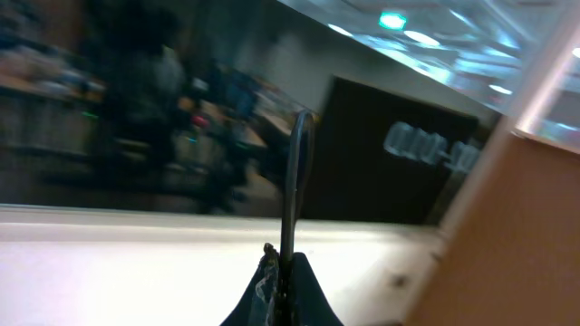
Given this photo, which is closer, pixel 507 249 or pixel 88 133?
pixel 88 133

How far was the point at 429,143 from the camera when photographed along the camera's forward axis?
0.842 metres

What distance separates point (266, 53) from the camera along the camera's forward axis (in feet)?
1.794

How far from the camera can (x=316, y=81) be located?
2.010 ft

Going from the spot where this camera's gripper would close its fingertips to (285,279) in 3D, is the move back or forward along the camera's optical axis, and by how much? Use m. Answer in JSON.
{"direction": "back", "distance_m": 0.021}

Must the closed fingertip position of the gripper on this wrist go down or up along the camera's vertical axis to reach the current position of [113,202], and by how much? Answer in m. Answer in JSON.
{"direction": "down", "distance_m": 0.038}

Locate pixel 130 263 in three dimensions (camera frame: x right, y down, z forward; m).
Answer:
(-0.295, 0.184, 0.539)

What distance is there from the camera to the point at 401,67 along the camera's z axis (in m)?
0.689

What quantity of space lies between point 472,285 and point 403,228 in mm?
282

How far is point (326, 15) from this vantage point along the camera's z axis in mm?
569

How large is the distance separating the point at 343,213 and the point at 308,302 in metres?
0.768

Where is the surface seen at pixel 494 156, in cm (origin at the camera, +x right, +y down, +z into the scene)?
(65.6, -2.4, 93.9)

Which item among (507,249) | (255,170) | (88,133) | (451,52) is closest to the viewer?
(88,133)

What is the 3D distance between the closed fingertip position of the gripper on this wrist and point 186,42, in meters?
0.486

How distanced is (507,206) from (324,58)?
0.739m

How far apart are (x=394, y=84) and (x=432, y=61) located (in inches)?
5.14

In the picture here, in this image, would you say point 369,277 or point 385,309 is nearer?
point 369,277

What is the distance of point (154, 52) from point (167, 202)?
0.281 meters

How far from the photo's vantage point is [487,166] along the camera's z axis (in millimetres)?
953

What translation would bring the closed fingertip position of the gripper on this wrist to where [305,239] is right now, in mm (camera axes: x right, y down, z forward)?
(38, 152, 627)

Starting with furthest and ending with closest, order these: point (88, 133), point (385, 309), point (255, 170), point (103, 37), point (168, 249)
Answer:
point (385, 309) → point (255, 170) → point (168, 249) → point (88, 133) → point (103, 37)

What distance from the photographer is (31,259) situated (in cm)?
46.2

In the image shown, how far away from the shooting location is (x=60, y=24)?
41.1cm

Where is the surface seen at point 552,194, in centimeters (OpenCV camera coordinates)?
(71.5, 8.4, 79.6)

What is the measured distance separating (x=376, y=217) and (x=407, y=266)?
9.84 inches

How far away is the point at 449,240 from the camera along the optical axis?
3.364 feet

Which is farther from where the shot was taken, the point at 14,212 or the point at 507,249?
the point at 507,249
